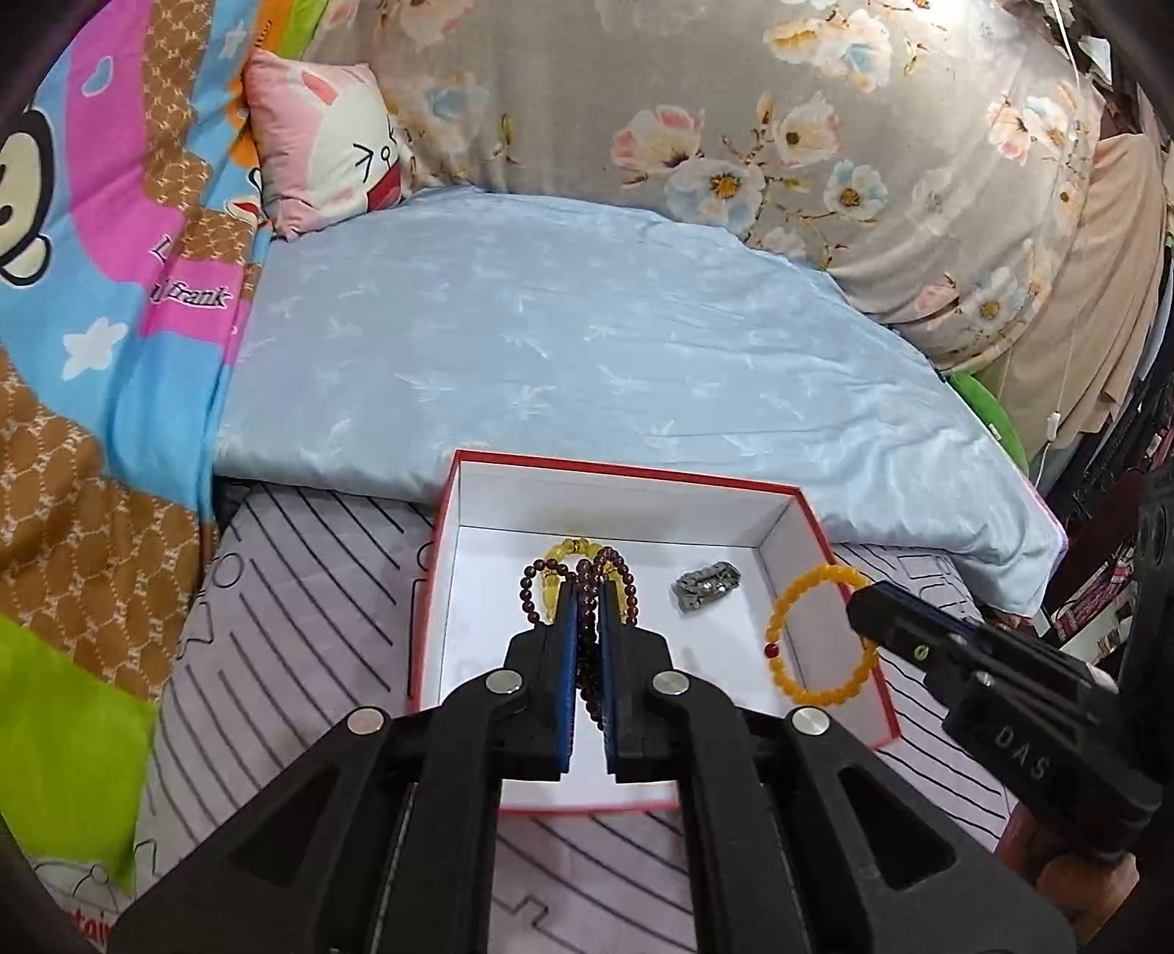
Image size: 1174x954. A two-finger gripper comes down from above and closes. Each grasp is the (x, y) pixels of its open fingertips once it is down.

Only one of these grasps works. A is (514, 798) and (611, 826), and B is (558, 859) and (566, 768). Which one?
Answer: B

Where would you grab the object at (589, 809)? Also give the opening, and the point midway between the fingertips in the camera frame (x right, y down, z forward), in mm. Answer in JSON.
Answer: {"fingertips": [[576, 786], [577, 841]], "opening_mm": 26, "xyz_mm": [-4, 139, 148]}

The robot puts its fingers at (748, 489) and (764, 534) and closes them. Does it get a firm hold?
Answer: No

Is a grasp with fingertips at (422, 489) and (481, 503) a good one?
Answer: Yes

